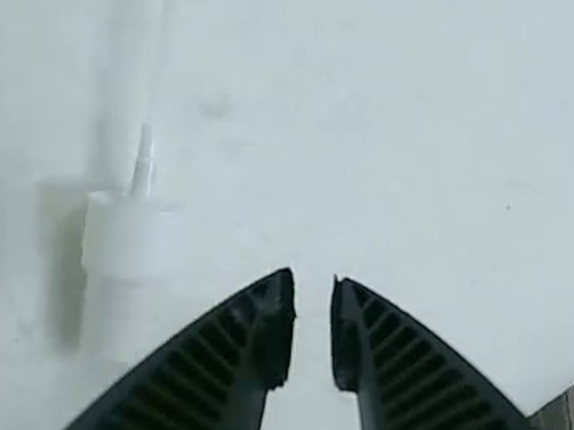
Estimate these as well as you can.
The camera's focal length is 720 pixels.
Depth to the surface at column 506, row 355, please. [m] 0.296m
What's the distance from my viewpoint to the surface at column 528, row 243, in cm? 29.7cm
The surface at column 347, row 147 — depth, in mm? 240mm
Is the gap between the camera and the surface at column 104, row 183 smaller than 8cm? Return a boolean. false
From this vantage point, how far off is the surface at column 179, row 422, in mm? 100mm
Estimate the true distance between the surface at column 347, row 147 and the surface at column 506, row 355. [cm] 12.2cm
